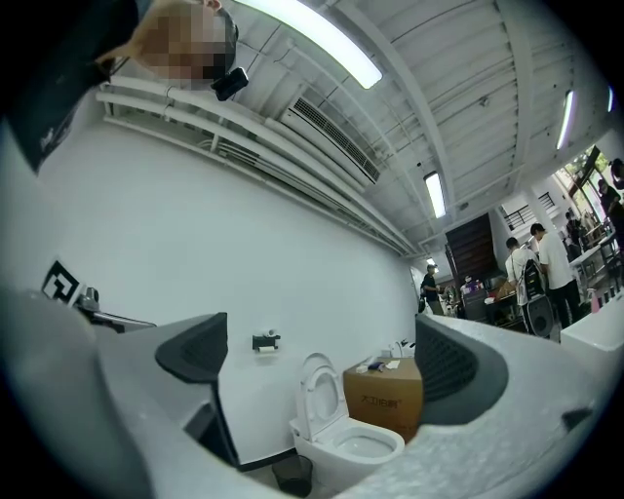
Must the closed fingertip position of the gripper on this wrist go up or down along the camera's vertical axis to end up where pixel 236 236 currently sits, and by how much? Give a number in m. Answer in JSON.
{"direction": "up", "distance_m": 0.139}

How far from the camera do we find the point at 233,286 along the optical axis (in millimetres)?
938

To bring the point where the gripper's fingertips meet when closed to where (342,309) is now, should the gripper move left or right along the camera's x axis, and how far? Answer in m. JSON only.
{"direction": "right", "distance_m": 0.337}

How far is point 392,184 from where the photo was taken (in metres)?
2.013

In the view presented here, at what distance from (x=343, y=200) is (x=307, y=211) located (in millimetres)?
477

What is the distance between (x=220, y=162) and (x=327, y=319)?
75.25 inches

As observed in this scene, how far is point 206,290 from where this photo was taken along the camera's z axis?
2.644 feet

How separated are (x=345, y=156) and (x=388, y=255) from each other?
258.9cm

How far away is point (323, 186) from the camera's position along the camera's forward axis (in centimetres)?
157.2

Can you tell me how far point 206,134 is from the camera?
3.756 feet

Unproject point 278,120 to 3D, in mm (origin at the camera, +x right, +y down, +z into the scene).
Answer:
(-318, -1170, 1091)

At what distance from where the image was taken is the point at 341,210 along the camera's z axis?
2.118 metres

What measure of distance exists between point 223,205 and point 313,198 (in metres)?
1.170

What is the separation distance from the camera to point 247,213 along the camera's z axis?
124.3 cm

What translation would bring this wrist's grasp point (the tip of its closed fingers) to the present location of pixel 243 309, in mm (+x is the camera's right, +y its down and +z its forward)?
(-472, 377, 807)

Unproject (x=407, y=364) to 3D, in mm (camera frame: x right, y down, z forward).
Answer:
(886, 1102, 1024)

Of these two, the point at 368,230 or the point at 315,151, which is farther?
the point at 368,230

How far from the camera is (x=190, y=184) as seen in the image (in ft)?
3.161

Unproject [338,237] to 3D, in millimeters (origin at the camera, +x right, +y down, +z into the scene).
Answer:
(368, -138, 2057)

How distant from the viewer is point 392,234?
9.000 ft

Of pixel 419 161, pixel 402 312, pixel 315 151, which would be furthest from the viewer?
pixel 402 312

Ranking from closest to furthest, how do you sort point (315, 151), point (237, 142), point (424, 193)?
point (237, 142), point (315, 151), point (424, 193)

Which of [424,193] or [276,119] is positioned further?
[424,193]

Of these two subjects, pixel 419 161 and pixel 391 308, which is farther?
pixel 391 308

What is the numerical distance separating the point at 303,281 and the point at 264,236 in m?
0.547

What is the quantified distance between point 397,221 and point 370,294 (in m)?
1.802

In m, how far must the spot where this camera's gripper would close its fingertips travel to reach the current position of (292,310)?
1.159
